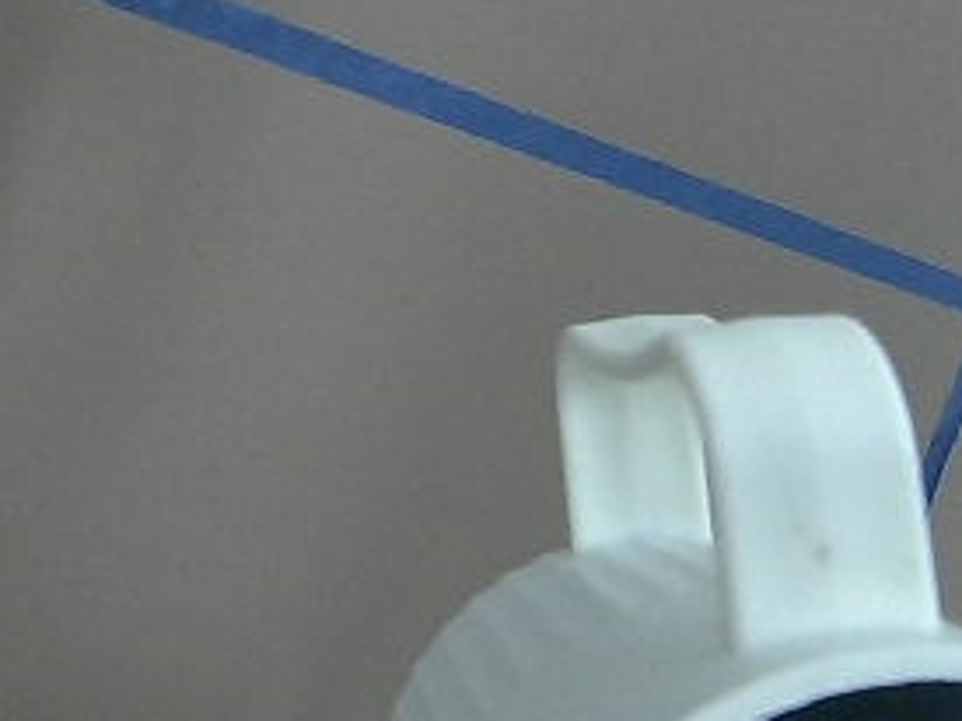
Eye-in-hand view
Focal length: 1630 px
Query: Can I get the width of the handle near (753, 439)?
Options: 13 centimeters | 27 centimeters | 6 centimeters | 3 centimeters
Result: 3 centimeters
Query: What depth does the camera see the handle near (753, 439) at?
Options: 15 centimeters | 28 centimeters | 8 centimeters | 50 centimeters
Result: 15 centimeters
